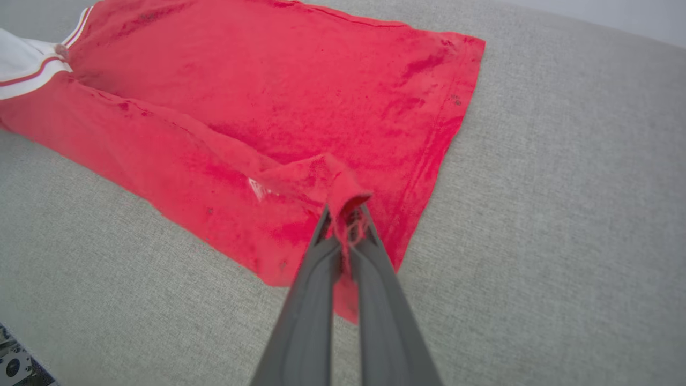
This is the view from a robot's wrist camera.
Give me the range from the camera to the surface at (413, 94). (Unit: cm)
I'd say 21.1 centimeters.
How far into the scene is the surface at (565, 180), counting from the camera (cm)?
17.8 centimeters, roughly.
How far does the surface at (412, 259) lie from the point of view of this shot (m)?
Somewhere near 0.165 meters.
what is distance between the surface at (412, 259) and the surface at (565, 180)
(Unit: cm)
About 12.3 centimeters, straight-line.
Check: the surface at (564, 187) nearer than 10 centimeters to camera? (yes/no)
no
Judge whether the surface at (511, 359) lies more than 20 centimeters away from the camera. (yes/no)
no
